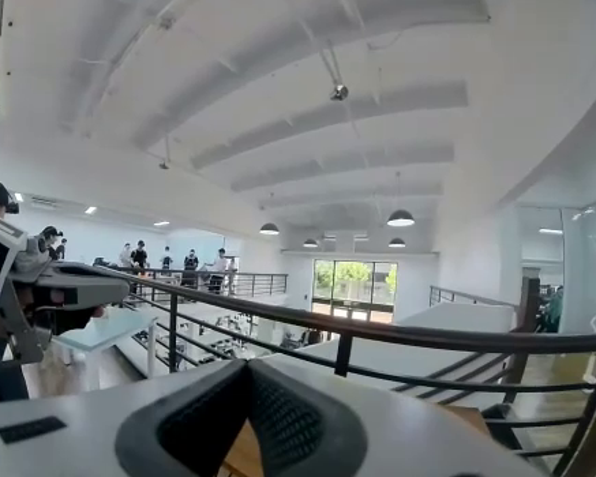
Does the camera see pixel column 141, row 368 from a shorter distance than pixel column 83, row 101? True or false? true
dist pixel column 255, row 101 to pixel column 141, row 368? A rough figure will do. approx. 3.8 metres
Which has the larger depth value, pixel column 152, row 71 or pixel column 176, row 98? pixel column 176, row 98
Length of the straight line joining pixel column 176, row 98 and pixel column 137, row 322? A rough figure will do. approx. 3.1 metres
Estimate how far from the lens pixel column 255, row 101 is. A rough figure will do. approx. 2.9 metres
the depth at pixel column 137, row 322? A rough figure will do. approx. 1.1 metres
What's the distance from my viewpoint to pixel column 192, row 123? A rough figure will do. approx. 3.1 metres
